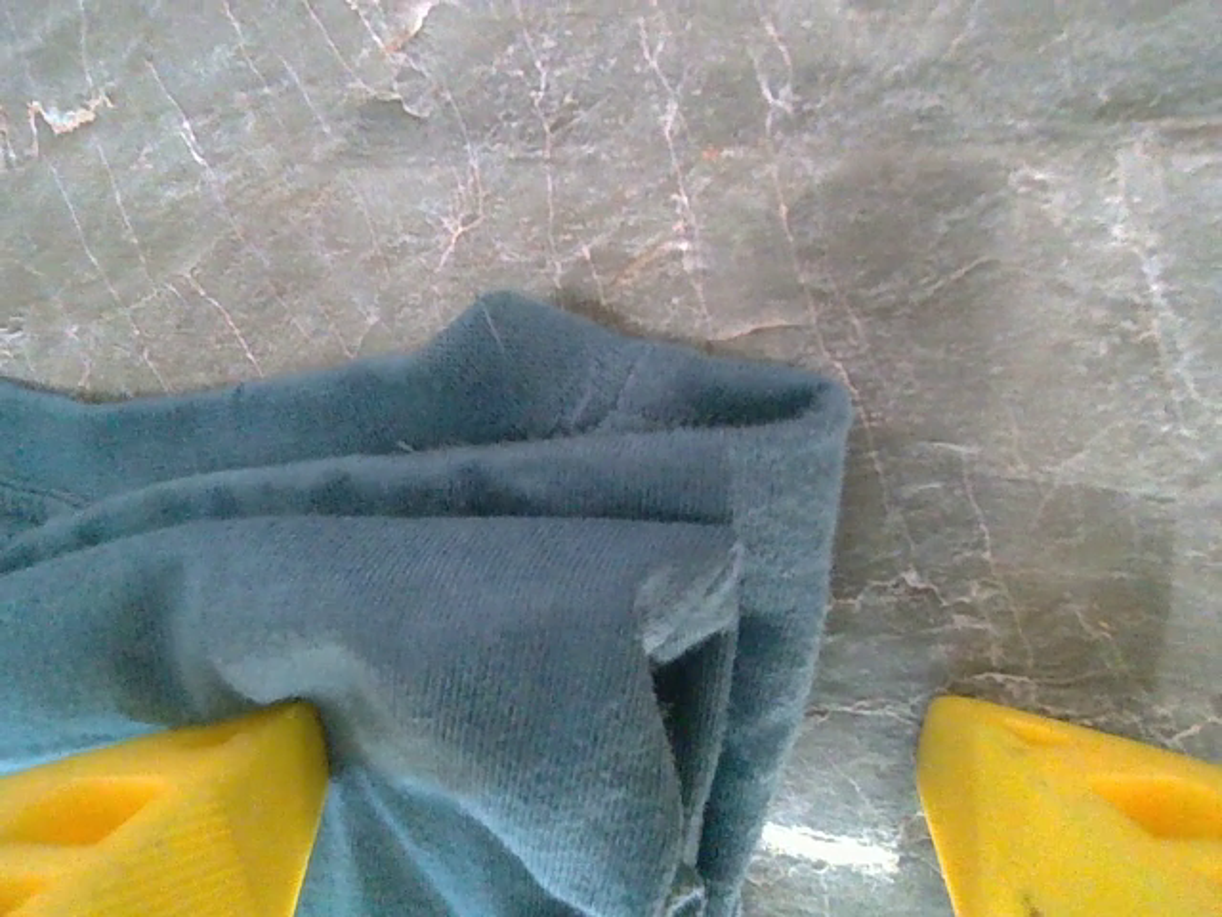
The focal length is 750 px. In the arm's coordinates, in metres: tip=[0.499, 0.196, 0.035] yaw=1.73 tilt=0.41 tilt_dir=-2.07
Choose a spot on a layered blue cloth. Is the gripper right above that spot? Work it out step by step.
Layered blue cloth: at (476, 629)
Where the gripper would land: (621, 733)
Offset right in the picture ≈ -0.009 m
Offset up in the picture ≈ 0.021 m
Picture right, in the arm's axes = (cos(yaw), sin(yaw)) = (cos(1.73), sin(1.73)) = (-0.159, 0.987)
Picture up, in the arm's axes = (-sin(yaw), cos(yaw)) = (-0.987, -0.159)
Move = offset right × picture right + offset up × picture up = -0.009 × (-0.159, 0.987) + 0.021 × (-0.987, -0.159) = (-0.019, -0.012) m
Target = tip + move = (0.499, 0.196) + (-0.019, -0.012) = (0.480, 0.184) m
Distance to move = √((-0.019)² + (-0.012)²) = 0.022 m
Lined up (within 0.02 m)? 0.022 ≥ 0.02, so no
